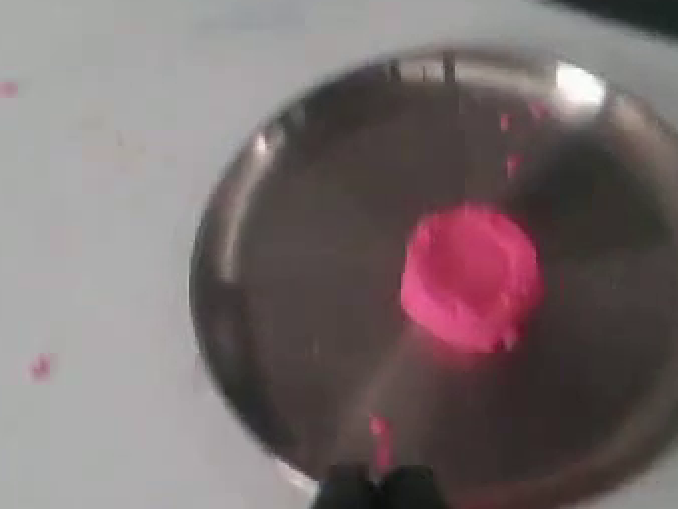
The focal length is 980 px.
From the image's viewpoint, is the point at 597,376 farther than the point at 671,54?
No

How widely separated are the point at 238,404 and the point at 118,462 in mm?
59

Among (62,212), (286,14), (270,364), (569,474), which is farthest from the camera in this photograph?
(286,14)

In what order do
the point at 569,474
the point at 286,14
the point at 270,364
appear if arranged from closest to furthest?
the point at 569,474 → the point at 270,364 → the point at 286,14

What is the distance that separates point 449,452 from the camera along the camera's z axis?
0.438 m

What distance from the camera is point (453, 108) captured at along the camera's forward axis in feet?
1.781

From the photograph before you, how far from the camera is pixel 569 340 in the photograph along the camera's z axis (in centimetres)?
46.1

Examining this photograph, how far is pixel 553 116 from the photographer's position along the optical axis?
529 millimetres

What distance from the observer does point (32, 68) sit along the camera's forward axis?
596mm

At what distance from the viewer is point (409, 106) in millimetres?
547

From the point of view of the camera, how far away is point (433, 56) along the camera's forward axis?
551 mm

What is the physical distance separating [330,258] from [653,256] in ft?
0.523

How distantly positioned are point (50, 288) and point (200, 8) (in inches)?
8.20

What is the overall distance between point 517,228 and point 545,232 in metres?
0.030

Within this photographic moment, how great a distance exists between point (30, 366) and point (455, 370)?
0.673ft

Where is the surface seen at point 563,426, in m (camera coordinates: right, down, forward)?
(0.101, 0.077, 0.439)

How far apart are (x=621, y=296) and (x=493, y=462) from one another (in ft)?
0.343

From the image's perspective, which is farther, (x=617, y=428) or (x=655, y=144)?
(x=655, y=144)

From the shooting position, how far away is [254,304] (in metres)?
0.488

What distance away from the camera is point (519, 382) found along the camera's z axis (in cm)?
45.3

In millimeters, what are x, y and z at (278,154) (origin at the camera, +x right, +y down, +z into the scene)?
(-33, -53, 529)

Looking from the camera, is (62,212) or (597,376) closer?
(597,376)

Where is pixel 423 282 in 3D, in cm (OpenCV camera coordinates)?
(4.0, 1.3, 45.9)
